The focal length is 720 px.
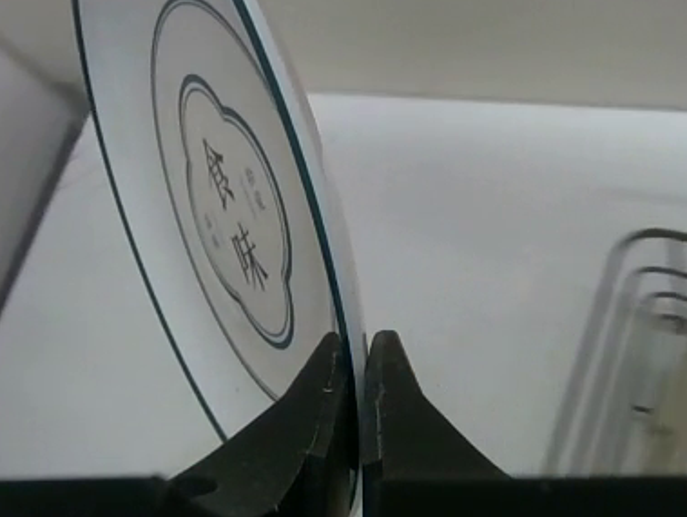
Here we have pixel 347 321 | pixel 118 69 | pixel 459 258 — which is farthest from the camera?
pixel 459 258

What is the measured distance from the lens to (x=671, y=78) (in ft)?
1.576

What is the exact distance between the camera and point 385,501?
0.034 metres

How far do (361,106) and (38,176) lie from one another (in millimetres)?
438

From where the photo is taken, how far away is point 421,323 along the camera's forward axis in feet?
1.743

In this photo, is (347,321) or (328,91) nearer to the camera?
(347,321)

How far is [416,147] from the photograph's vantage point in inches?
23.30

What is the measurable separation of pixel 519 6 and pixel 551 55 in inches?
2.06

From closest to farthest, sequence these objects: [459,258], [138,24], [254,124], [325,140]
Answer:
[254,124] < [138,24] < [459,258] < [325,140]

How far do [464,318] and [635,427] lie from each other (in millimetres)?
138

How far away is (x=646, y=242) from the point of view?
0.485 meters

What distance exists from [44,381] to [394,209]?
355mm

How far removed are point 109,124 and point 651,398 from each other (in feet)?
1.209

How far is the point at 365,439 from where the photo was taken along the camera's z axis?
0.297 feet

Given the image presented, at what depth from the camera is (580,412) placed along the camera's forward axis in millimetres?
462

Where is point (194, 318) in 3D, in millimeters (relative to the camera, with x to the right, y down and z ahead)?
(-51, 20, 250)

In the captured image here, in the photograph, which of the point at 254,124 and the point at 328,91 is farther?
the point at 328,91

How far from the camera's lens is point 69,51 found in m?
0.753

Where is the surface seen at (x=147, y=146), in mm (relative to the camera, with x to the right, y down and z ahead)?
(-61, -35, 228)

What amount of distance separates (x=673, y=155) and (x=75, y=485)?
53.6cm

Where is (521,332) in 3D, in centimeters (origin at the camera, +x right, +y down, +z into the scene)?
(12.5, 5.2, 49.8)

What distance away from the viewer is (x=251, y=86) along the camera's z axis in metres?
0.160

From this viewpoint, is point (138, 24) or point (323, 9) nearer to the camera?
point (138, 24)
